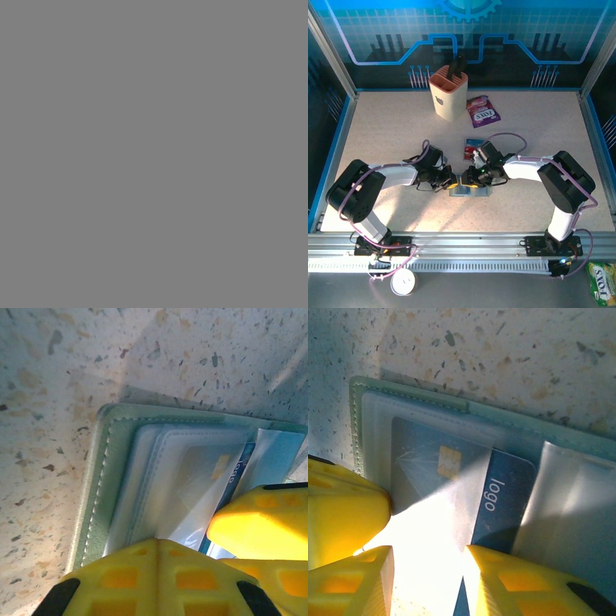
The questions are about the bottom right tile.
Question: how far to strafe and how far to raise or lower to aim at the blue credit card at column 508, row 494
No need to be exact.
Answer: 1 inch to the right / 1 inch up

